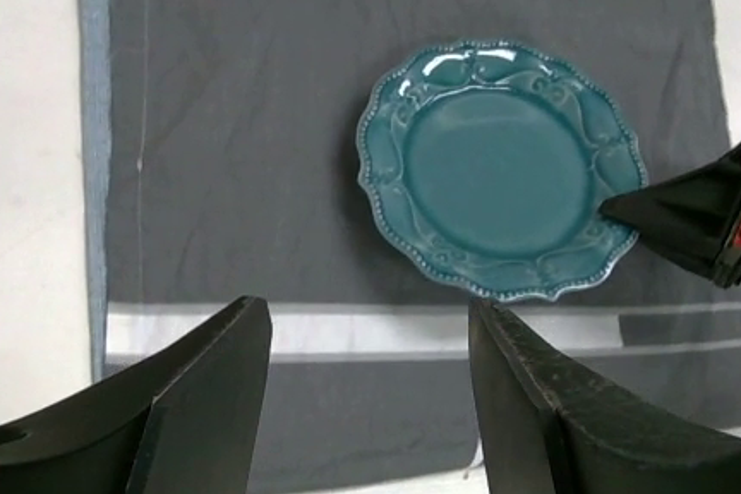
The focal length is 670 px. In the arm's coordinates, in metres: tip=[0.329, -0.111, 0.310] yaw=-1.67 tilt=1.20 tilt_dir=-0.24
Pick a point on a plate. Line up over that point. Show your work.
Plate: at (494, 150)
Where the gripper would land: (224, 391)
Offset right in the picture ≈ 0.181 m
Offset up in the picture ≈ 0.174 m
Picture right, in the arm's axes = (cos(yaw), sin(yaw)) = (cos(-1.67), sin(-1.67)) = (-0.099, -0.995)
Picture up, in the arm's axes = (-sin(yaw), cos(yaw)) = (0.995, -0.099)
Move = offset right × picture right + offset up × picture up = 0.181 × (-0.099, -0.995) + 0.174 × (0.995, -0.099) = (0.155, -0.197) m
Target = tip + move = (0.329, -0.111) + (0.155, -0.197) = (0.484, -0.308) m
Distance to move = √(0.155² + (-0.197)²) = 0.251 m
Already lined up (within 0.02 m)? 0.251 ≥ 0.02, so no
